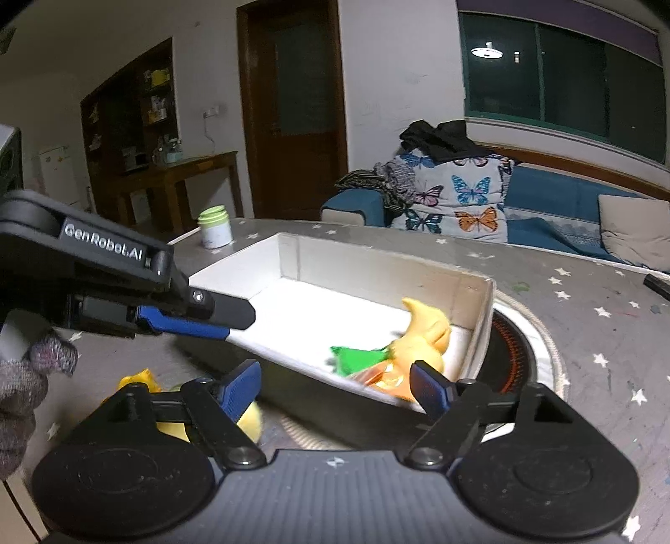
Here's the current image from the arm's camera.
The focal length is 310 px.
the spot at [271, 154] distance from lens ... 240 centimeters
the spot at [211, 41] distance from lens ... 185 centimeters
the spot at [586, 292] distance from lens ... 37 centimeters
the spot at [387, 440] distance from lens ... 19 centimeters
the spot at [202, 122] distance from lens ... 228 centimeters
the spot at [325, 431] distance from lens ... 22 centimeters
